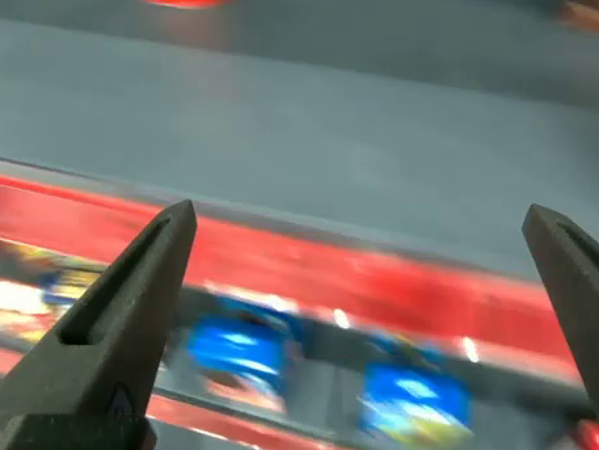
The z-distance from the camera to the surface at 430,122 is 24.7 cm.
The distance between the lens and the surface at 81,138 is 24.8 cm.
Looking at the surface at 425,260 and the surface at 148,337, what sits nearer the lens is the surface at 148,337.
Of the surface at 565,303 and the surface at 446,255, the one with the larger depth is the surface at 446,255.
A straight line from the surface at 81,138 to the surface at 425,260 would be 19.8 cm long.
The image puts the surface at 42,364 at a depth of 7.4 cm.
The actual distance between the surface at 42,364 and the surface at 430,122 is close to 22.6 cm.
